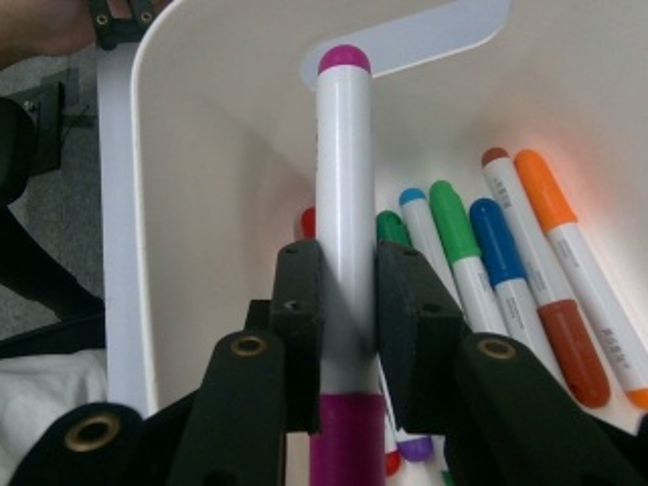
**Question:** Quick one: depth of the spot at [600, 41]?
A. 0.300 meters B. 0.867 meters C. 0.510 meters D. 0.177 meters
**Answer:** D

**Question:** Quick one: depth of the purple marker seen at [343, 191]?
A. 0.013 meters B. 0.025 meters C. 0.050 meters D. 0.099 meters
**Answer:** D

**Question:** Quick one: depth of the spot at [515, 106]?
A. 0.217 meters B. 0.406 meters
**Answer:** A

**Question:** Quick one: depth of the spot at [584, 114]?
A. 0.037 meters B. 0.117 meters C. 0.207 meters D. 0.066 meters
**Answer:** C

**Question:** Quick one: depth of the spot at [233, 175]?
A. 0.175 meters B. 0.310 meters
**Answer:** A

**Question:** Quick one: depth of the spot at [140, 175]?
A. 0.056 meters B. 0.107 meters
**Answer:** B

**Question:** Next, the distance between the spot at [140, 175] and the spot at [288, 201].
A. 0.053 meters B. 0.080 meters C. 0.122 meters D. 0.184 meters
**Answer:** C

